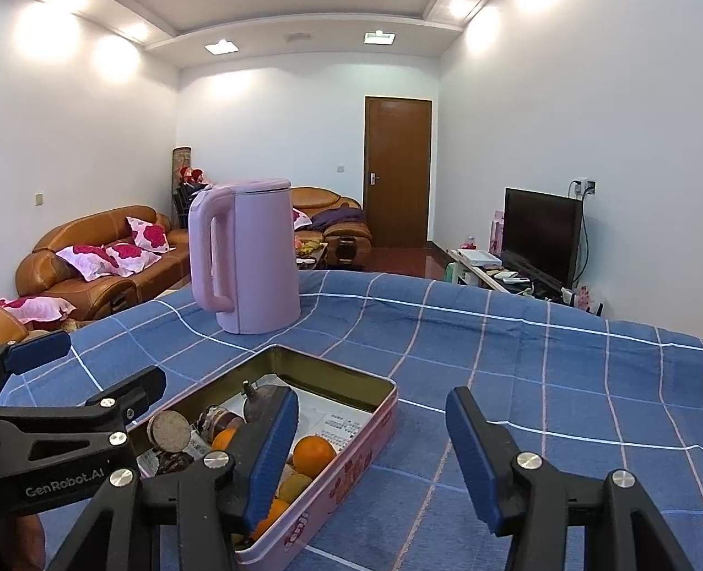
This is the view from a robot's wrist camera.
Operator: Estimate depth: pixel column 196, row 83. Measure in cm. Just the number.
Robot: 369.5
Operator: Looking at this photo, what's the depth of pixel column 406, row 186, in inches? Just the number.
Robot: 166.6
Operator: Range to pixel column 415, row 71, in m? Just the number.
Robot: 3.782
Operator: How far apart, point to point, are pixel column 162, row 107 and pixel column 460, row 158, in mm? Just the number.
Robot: 3703
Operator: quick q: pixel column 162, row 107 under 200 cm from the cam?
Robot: no
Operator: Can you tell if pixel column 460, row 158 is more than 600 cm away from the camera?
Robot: no
